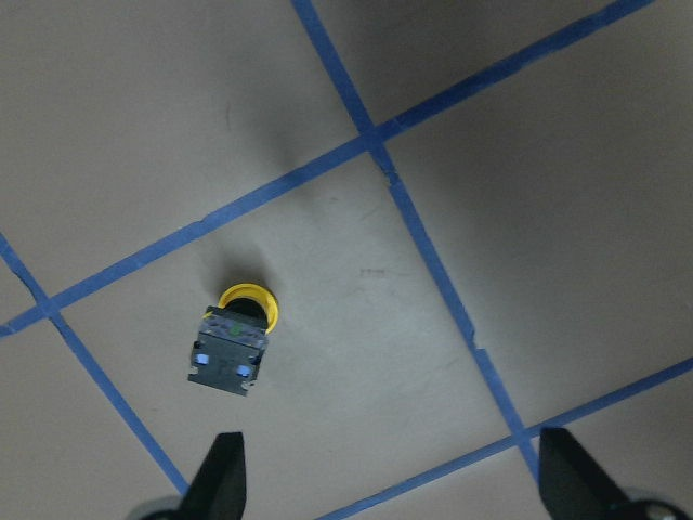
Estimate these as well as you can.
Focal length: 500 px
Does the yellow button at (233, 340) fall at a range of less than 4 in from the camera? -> no
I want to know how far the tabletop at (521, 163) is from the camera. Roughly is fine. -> I'd say 31 cm.
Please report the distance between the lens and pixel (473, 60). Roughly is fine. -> 29 cm from the camera.
